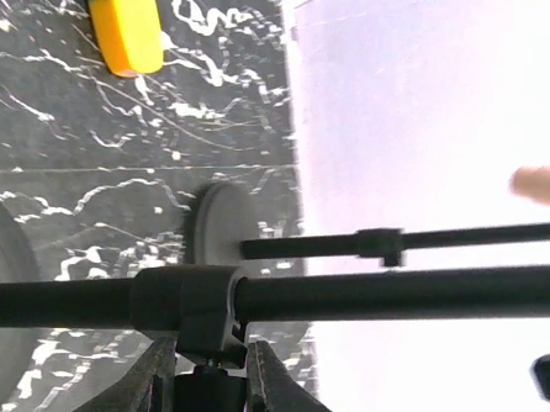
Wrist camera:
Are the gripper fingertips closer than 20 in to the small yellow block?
Yes

